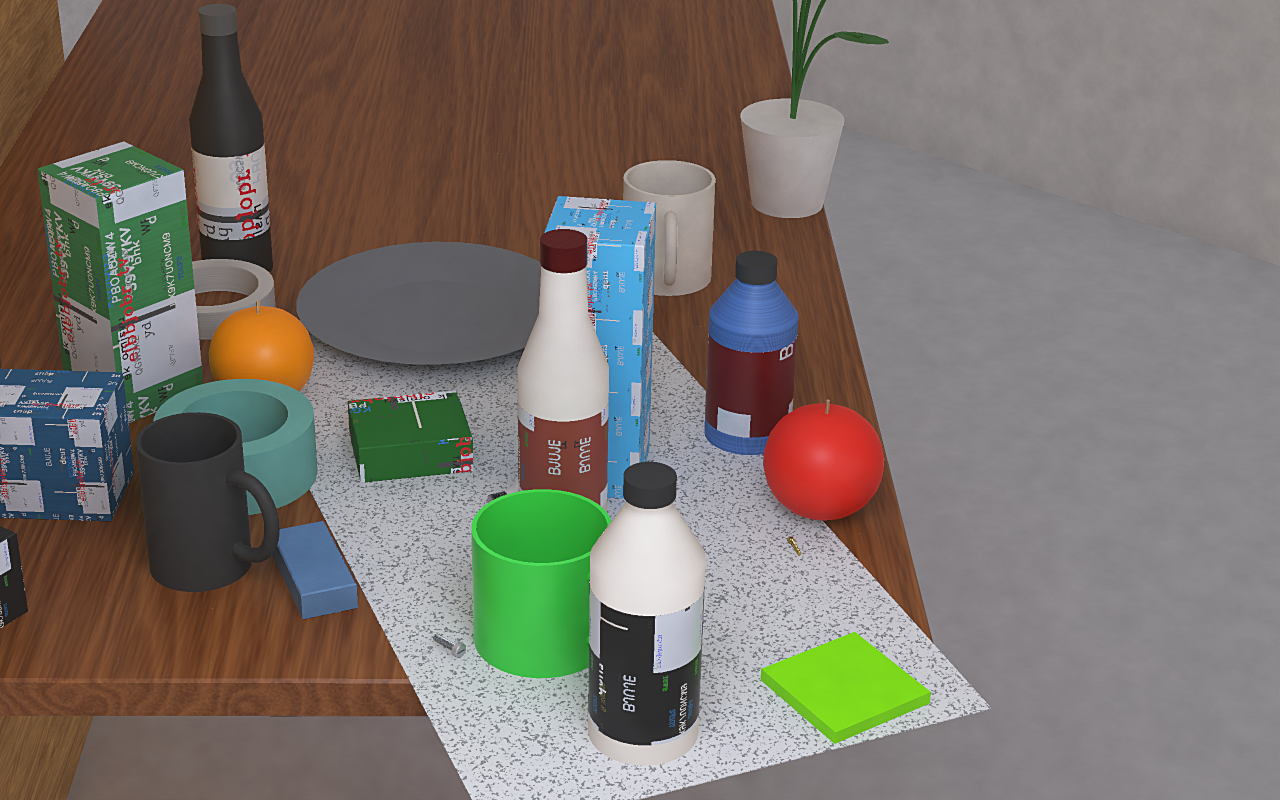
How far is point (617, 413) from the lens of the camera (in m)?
1.455

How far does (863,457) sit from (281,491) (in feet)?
1.332

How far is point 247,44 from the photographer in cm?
229.3

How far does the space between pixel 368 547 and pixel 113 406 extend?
0.203m

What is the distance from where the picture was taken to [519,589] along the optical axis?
1.273 m

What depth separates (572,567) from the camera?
1269 millimetres

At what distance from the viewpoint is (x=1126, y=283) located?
13.085ft

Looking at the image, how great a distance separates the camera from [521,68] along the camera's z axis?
2.246 metres

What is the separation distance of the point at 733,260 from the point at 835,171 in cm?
264.0

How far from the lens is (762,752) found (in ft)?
4.083

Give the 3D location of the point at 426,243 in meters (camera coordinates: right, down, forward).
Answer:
(-0.185, -0.136, 1.812)

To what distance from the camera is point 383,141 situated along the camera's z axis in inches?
81.08

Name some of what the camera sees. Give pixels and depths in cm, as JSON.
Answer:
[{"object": "box", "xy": [123, 271], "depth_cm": 151.3}]

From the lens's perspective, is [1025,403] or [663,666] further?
[1025,403]

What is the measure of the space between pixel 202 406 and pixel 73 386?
9.9 centimetres

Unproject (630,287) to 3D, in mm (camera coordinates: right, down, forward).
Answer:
(-6, -76, 1406)

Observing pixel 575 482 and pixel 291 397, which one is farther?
pixel 291 397

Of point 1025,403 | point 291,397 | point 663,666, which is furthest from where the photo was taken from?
point 1025,403
